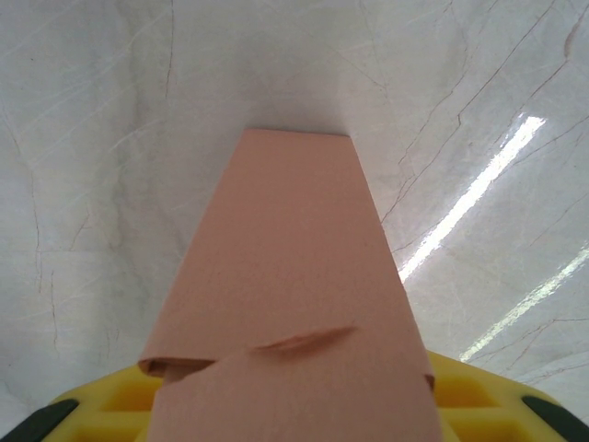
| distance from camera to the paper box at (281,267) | 7.1 cm |
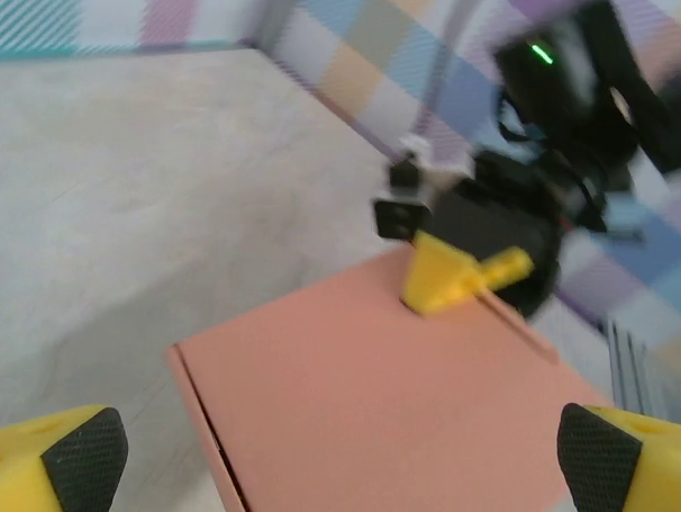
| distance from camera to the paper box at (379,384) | 19.3 cm |
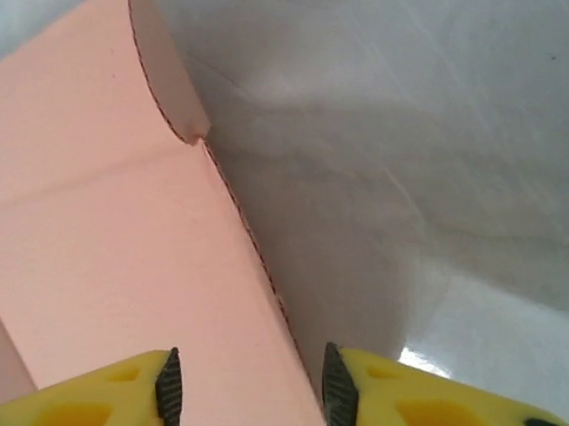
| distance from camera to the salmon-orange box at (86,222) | 15.0 cm |
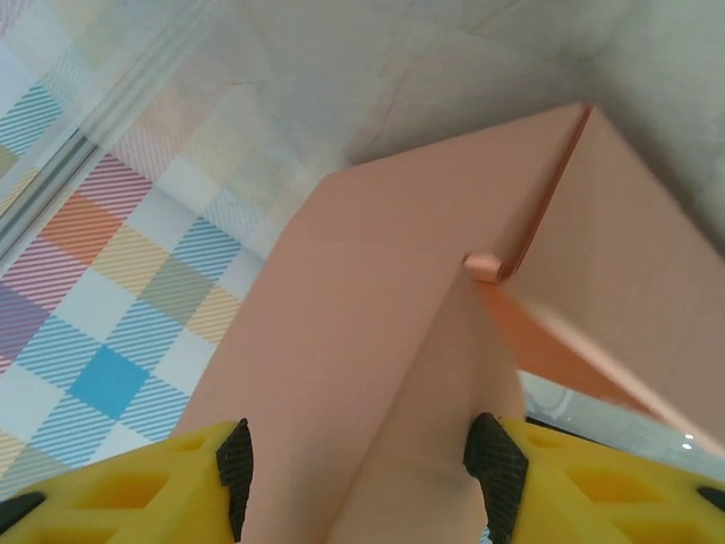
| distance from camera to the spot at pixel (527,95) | 11.4 cm |
